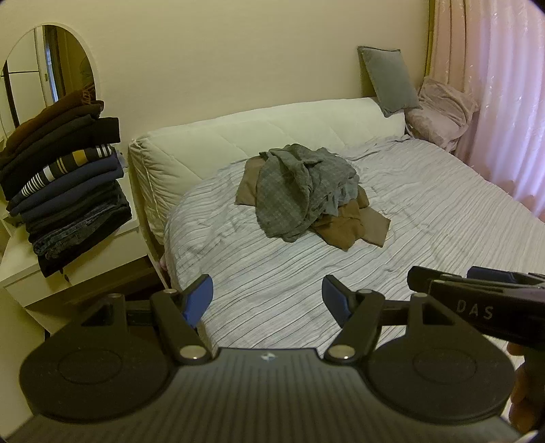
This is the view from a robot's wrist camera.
Measured from the camera, the farther of the point at (x=226, y=135) and the point at (x=405, y=290) is the point at (x=226, y=135).
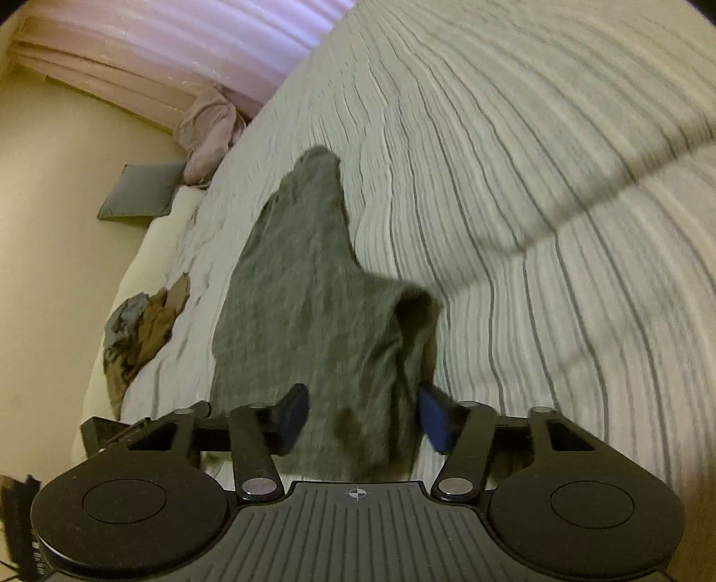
Measured from the camera, the farther of the point at (x=204, y=157) and the point at (x=611, y=169) is the point at (x=204, y=157).
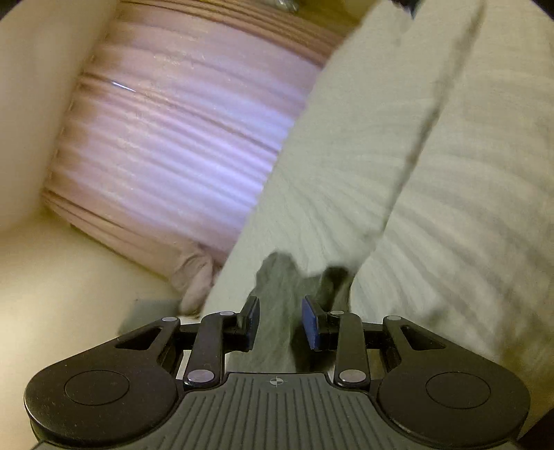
Measured from the camera, the farther of the point at (x=339, y=321) and the point at (x=178, y=255) is the point at (x=178, y=255).
